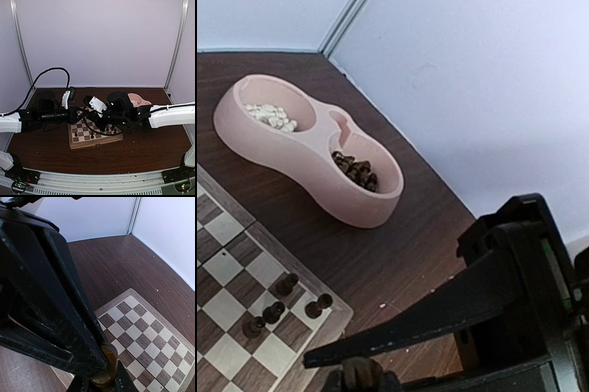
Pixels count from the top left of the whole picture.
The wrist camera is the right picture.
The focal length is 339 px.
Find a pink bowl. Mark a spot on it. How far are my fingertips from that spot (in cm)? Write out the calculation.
Where the fingertips would meet: at (363, 386), depth ≈ 9.3 cm
Pink bowl: at (280, 160), depth ≈ 44.1 cm
Ahead = object depth - fingertip depth = 44.1 - 9.3 = 34.8 cm
Right of the fingertips ≈ -10.7 cm
Down from the fingertips ≈ -11.9 cm
Straight-line distance = sqrt(ahead^2 + right^2 + down^2) = sqrt(34.8^2 + (-10.7)^2 + (-11.9)^2) = 38.3 cm
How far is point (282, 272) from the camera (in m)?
0.33
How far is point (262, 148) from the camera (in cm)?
42.6
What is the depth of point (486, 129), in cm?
68.0
